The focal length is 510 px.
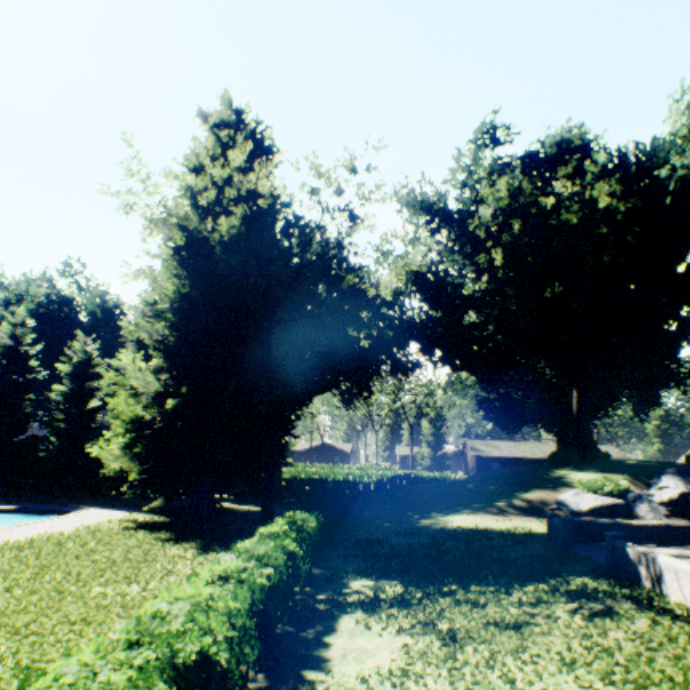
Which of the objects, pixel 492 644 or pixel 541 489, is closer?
pixel 492 644

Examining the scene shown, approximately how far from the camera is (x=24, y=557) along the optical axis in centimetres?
1676

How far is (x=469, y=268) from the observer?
45434 millimetres

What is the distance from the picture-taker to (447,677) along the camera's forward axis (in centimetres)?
730

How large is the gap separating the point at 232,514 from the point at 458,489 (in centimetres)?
1769

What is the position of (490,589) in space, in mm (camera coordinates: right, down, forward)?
(3686, 6195, 12230)

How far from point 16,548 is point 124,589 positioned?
7857 mm

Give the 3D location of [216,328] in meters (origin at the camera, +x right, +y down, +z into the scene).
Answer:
(-6.71, -0.73, 27.73)

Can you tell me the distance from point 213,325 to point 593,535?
20370 mm

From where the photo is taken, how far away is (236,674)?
7.11 m

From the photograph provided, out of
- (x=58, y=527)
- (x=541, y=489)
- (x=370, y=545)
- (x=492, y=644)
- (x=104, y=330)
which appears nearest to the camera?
(x=492, y=644)

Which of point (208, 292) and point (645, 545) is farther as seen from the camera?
point (208, 292)

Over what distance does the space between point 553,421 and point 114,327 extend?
52.4 meters

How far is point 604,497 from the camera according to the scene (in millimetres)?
28380

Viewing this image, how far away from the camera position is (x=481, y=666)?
25.7 ft

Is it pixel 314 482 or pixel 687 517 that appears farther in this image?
pixel 314 482

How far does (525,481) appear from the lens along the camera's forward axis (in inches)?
1364

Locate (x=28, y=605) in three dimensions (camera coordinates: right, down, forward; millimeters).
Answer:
(-7441, 6180, 11985)

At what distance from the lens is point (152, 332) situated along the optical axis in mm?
28200

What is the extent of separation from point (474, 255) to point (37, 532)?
128 feet

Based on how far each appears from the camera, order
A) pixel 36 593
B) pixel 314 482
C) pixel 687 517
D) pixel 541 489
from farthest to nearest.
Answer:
pixel 314 482 → pixel 541 489 → pixel 687 517 → pixel 36 593

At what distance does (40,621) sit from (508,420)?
55344mm

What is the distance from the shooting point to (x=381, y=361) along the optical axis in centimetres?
5517
